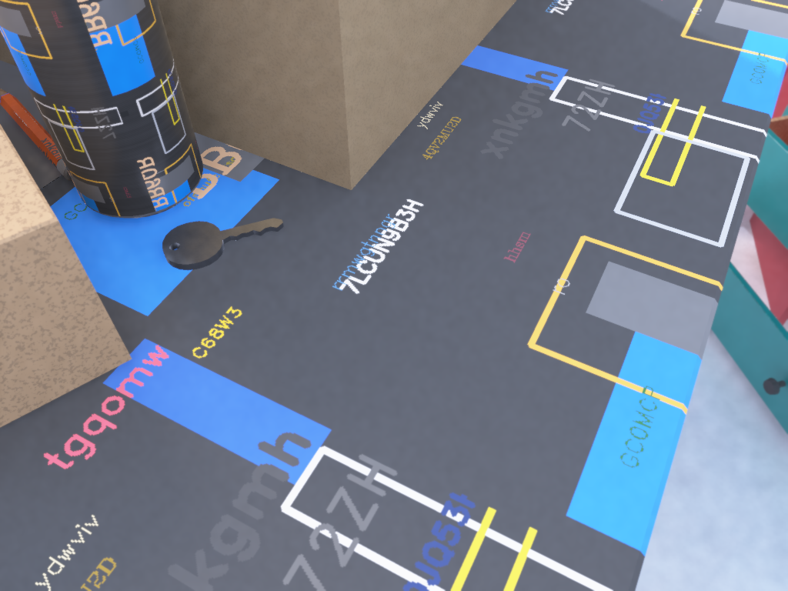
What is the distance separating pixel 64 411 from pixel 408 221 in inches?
5.76

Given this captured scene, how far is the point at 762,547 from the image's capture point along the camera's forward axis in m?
1.01

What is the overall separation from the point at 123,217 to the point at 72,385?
0.263 feet

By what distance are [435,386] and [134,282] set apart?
0.12m

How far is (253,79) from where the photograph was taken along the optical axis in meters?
0.28

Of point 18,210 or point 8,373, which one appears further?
point 8,373

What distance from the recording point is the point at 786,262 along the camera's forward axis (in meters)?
1.23

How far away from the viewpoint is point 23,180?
194 mm

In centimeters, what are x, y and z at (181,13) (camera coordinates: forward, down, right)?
(26.9, -11.2, -8.5)

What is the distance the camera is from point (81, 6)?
0.21m

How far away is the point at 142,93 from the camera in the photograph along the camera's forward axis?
0.24 m

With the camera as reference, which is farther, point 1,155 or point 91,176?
point 91,176

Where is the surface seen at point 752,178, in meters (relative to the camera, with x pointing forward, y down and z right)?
(0.300, -0.052, 0.159)

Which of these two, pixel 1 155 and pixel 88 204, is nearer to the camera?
pixel 1 155

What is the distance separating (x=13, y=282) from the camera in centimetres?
18.8

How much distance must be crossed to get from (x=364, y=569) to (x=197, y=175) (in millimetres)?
178

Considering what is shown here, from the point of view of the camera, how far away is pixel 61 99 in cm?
23.5
